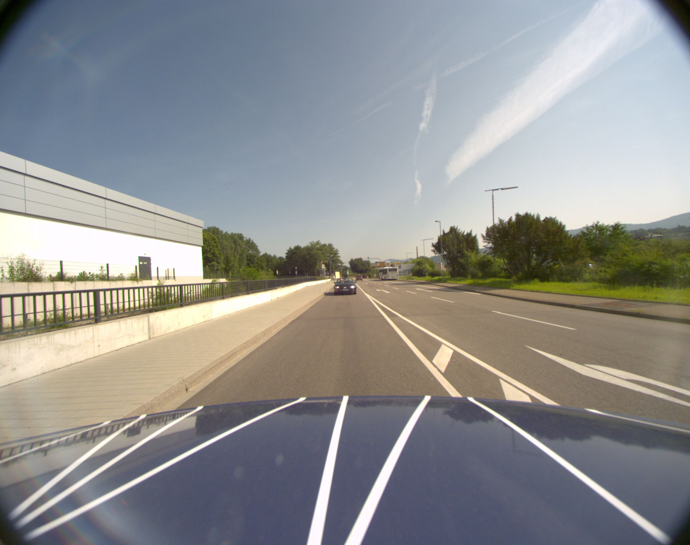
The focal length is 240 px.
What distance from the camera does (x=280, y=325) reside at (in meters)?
7.91

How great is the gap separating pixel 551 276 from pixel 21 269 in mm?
32468

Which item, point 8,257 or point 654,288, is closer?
point 654,288

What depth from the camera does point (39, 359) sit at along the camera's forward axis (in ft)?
12.8

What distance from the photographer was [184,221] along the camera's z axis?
25.3 meters

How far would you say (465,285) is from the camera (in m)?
24.0

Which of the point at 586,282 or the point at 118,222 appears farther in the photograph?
the point at 118,222

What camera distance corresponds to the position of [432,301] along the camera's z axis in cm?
1371

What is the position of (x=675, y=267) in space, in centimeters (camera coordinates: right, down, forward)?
(1499, -34, 1104)

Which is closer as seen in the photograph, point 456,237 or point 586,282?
point 586,282

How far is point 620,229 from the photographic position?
3285 cm

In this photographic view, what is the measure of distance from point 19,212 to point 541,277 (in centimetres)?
3263

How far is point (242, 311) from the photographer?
11141 mm

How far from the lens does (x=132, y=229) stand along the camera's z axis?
64.0 feet

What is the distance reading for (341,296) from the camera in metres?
19.1

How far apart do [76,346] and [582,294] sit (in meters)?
18.3

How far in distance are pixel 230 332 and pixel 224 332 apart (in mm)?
240

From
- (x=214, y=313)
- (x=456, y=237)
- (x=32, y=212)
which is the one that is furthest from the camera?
(x=456, y=237)

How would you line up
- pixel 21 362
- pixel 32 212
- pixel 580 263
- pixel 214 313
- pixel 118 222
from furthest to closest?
pixel 118 222 → pixel 580 263 → pixel 32 212 → pixel 214 313 → pixel 21 362

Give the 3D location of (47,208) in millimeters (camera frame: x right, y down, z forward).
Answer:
(-17582, -3938, 14267)

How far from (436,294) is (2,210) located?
2582 cm

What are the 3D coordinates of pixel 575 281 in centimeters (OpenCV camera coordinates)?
(1546, 40, 1635)

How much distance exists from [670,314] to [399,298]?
11.1 metres
